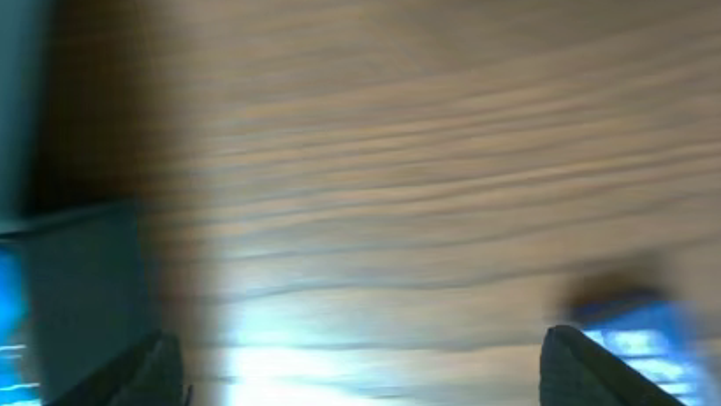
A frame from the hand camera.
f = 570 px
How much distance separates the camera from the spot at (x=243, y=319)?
0.233 metres
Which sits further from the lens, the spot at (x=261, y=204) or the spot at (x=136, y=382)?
The spot at (x=261, y=204)
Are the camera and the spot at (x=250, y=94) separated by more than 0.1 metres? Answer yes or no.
Yes
